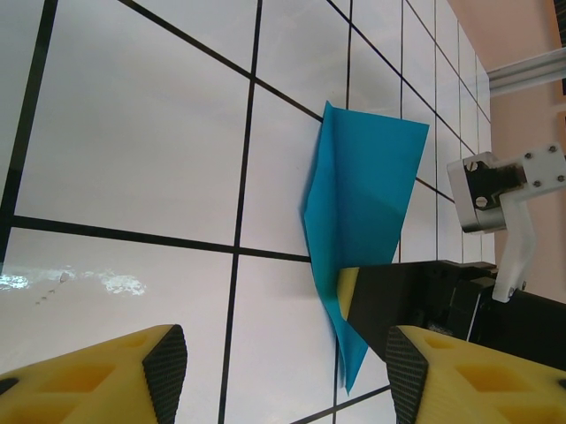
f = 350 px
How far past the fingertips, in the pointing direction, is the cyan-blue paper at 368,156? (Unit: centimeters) 17.3 cm
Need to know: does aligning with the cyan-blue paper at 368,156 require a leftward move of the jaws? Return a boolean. False
